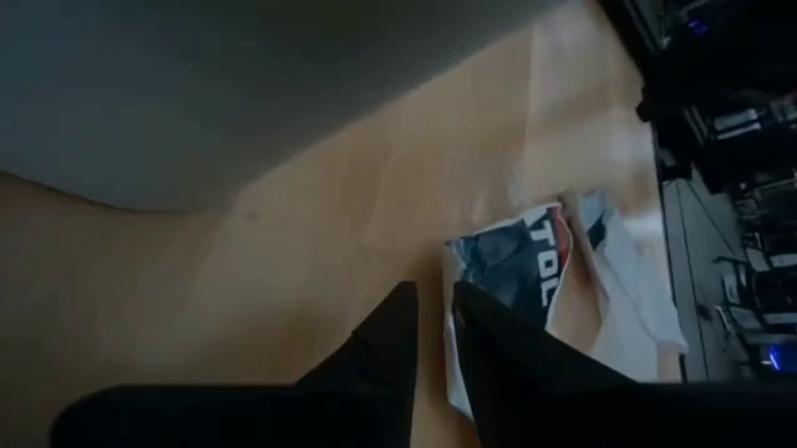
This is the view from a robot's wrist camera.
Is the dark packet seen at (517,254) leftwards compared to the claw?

No

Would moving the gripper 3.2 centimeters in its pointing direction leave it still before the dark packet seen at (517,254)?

Yes

